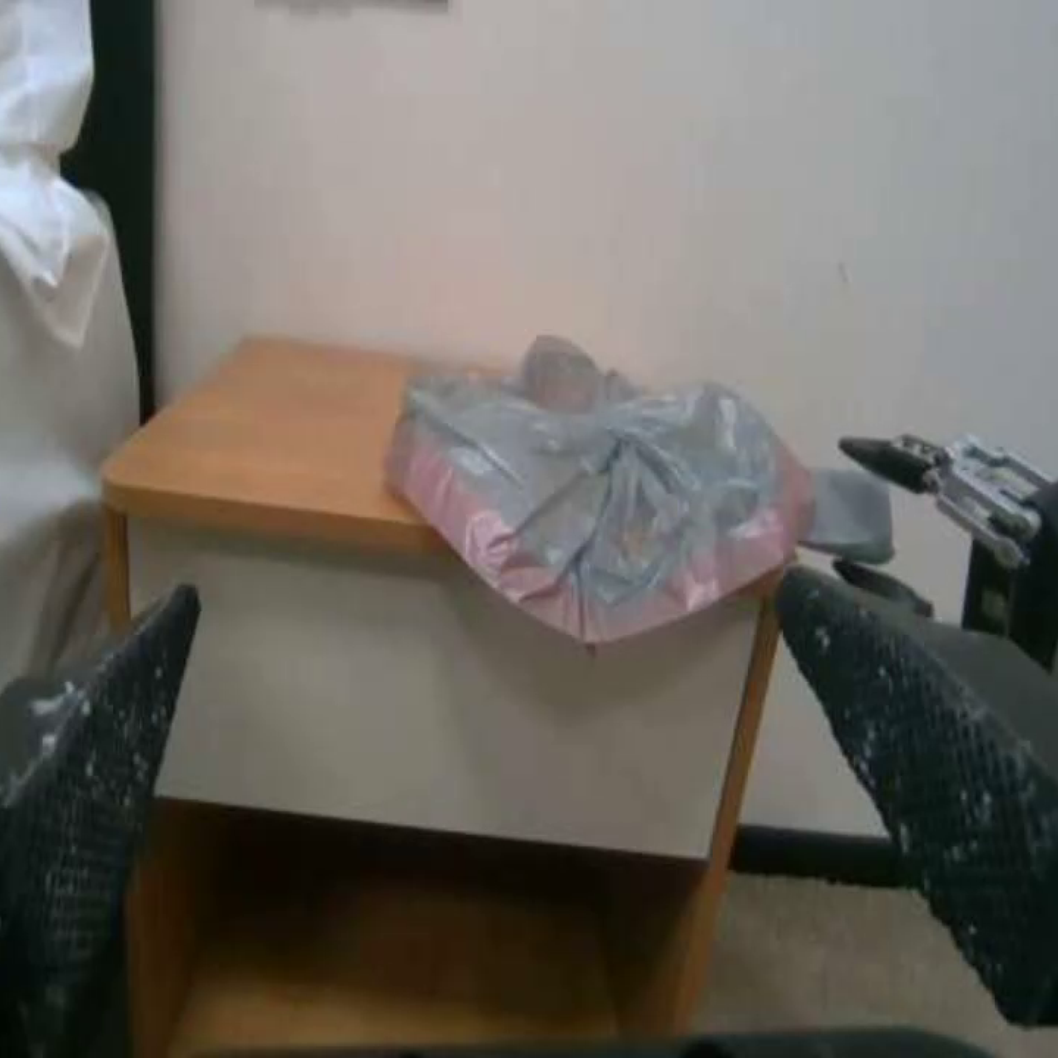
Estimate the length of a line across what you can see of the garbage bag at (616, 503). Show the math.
True size ≈ 22.2 cm
Edge pixels: (393, 439), (791, 554)
Size in pixels = √((791 − 393)² + (554 − 439)²) = 414 px
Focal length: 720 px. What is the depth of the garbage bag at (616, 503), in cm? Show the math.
Distance from the camera = focal length × true size ÷ size in pixels = 720 × 22.2 ÷ 414 = 38.6 cm
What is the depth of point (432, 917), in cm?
69.8
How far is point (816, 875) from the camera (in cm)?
85.9
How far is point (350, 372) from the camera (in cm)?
63.1
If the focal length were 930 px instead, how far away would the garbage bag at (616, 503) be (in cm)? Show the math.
Distance from the camera = focal length × true size ÷ size in pixels = 930 × 22.2 ÷ 414 = 49.9 cm
